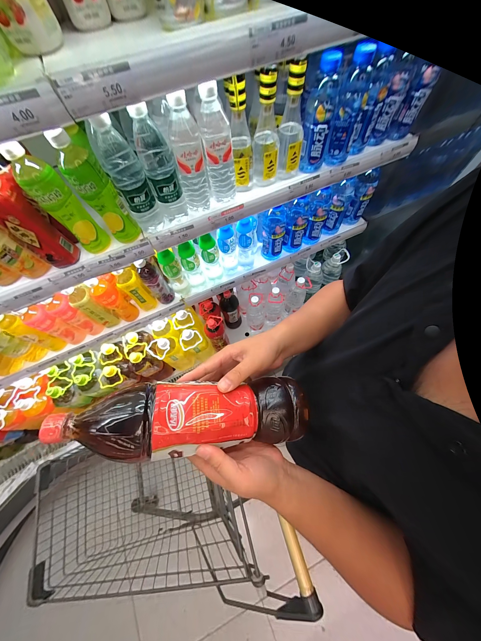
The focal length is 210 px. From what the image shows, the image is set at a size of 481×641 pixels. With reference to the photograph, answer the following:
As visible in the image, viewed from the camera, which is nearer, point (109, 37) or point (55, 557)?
point (109, 37)

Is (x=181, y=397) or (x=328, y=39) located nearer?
(x=181, y=397)

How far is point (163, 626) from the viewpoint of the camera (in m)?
1.073

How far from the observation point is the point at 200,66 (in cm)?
32.0

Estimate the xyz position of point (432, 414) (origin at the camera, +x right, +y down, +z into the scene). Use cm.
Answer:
(17.1, 8.4, 18.6)

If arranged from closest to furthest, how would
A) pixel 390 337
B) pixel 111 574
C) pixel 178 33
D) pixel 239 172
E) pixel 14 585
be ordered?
pixel 390 337
pixel 178 33
pixel 239 172
pixel 111 574
pixel 14 585

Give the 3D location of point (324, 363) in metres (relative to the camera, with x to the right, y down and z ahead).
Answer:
(0.143, 0.073, 0.354)

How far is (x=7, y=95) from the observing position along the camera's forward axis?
10.49 inches

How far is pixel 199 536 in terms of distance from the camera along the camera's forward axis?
74.8 centimetres

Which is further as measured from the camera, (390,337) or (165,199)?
(165,199)

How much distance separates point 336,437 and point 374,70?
2.481ft

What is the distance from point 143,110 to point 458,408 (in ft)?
1.907

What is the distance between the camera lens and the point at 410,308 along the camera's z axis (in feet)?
0.753

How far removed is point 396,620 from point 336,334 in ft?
1.135

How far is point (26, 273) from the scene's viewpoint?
48.0 centimetres

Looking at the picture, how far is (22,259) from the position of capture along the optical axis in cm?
45.6

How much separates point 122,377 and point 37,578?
611 mm

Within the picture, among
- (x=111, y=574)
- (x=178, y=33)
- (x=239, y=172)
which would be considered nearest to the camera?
(x=178, y=33)

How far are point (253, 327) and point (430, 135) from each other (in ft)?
2.978

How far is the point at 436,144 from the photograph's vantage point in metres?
0.783

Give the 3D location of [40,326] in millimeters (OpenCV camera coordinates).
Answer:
(-602, 19, 630)

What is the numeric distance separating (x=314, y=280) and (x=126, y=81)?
91.9 centimetres

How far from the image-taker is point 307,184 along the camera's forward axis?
1.931 feet
